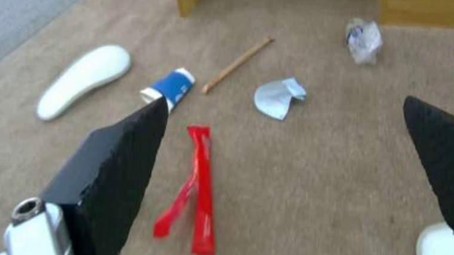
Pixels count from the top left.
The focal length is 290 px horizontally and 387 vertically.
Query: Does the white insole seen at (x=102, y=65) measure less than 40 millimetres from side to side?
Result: no
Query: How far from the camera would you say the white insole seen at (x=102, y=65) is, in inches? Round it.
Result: Looks like 32 inches.
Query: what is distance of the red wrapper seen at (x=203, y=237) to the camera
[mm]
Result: 479 millimetres, roughly.
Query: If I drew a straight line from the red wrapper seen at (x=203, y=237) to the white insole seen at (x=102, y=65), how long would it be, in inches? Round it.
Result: Roughly 22 inches in a straight line.
